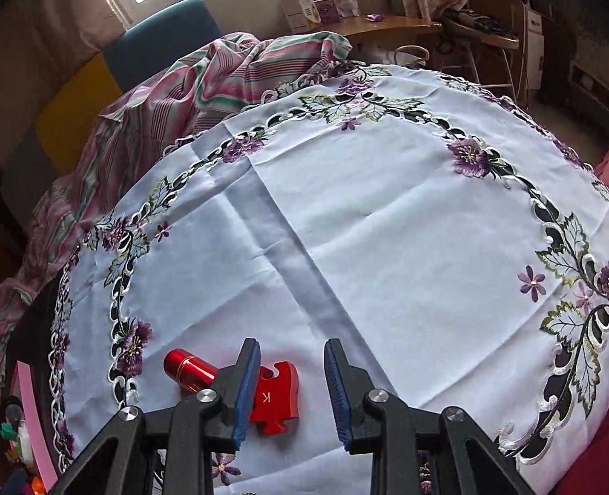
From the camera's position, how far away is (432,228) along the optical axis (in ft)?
0.63

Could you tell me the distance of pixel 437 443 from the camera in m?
0.06

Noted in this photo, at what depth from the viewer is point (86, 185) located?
506 mm

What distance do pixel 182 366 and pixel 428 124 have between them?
1.165ft

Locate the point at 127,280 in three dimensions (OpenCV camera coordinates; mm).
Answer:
(-217, 35, 266)

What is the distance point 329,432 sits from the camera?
131 millimetres

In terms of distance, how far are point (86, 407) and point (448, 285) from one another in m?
0.38

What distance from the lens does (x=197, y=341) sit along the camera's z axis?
0.637ft

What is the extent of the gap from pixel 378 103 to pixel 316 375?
342mm

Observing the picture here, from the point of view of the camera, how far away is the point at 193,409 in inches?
2.42

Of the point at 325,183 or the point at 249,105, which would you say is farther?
the point at 249,105

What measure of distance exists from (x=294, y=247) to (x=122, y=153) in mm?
524

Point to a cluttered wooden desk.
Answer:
[425, 24]

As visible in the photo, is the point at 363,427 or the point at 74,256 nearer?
the point at 363,427

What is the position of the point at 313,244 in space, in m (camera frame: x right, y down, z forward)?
(0.007, -0.003, 0.216)

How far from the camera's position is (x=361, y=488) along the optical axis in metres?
0.10

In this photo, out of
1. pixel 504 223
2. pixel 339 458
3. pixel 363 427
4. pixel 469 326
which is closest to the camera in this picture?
pixel 363 427

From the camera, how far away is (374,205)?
222mm
